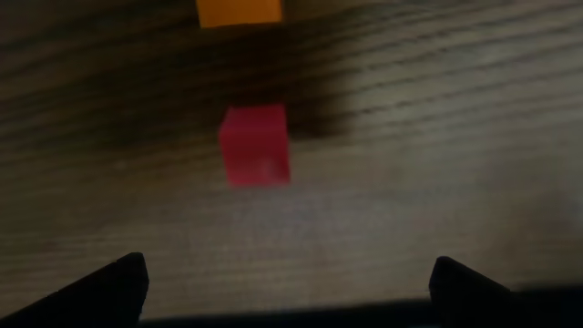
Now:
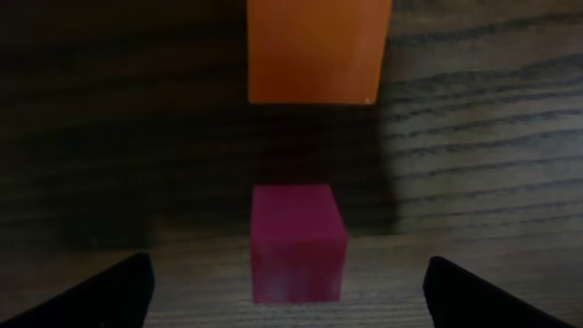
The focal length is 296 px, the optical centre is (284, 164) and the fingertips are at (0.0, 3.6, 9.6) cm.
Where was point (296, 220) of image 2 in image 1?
[253, 122]
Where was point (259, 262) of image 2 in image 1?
[228, 152]
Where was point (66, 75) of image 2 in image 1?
[91, 34]
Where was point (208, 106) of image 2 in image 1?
[189, 47]
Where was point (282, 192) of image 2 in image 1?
[248, 110]
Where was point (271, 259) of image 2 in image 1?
[235, 148]
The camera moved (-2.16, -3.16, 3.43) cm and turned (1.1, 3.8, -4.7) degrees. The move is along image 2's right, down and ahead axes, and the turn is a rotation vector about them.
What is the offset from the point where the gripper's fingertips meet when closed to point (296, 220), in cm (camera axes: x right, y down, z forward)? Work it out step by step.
In image 1: (253, 122)
Lens distortion: small
Corrected for the turn = (253, 122) rotated by (-1.1, -3.8, 4.7) degrees = (236, 124)
Disparity in y = 124 - 220 = -96 px
Pixels from centre = 124 - 164 = -40 px
Depth = (focal length * move down - pixels from centre * move ahead) / disparity = (296 * (-3.16) - (-40) * 3.43) / (-96) = (-935.36 - (-137.2)) / (-96) = -798.16 / (-96) = 8.3 cm
Right of the camera = (x - centre x) * depth / focal length = (296 - 284) * 8.3 / 296 = 0.3 cm
Down from the camera = (y - centre y) * depth / focal length = (220 - 164) * 8.3 / 296 = 1.6 cm
Offset = (right, down, depth) - fingertips = (0.3, 1.6, 8.3) - (0.0, 3.6, 9.6) = (0.3, -2.0, -1.3) cm
Between the fingers? no
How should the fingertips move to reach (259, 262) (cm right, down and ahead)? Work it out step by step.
In image 1: (228, 152)
Lens distortion: small
Corrected for the turn = (228, 152) rotated by (-1.1, -3.8, 4.7) degrees = (208, 152)
Disparity in y = 152 - 262 = -110 px
Pixels from centre = 152 - 164 = -12 px
Depth = (focal length * move down - pixels from centre * move ahead) / disparity = (296 * (-3.16) - (-12) * 3.43) / (-110) = (-935.36 - (-41.16)) / (-110) = -894.2 / (-110) = 8.1 cm
Right of the camera = (x - centre x) * depth / focal length = (259 - 284) * 8.1 / 296 = -0.7 cm
Down from the camera = (y - centre y) * depth / focal length = (262 - 164) * 8.1 / 296 = 2.7 cm
Offset = (right, down, depth) - fingertips = (-0.7, 2.7, 8.1) - (0.0, 3.6, 9.6) = (-0.7, -0.9, -1.5) cm
Between the fingers? maybe
